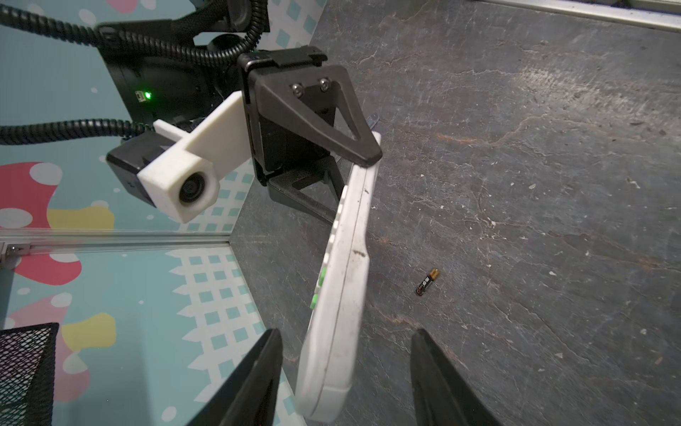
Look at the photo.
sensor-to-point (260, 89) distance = 5.6 inches
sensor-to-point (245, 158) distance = 7.4 inches
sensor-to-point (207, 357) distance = 19.9 inches
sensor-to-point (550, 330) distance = 9.8 inches
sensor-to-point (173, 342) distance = 19.5 inches
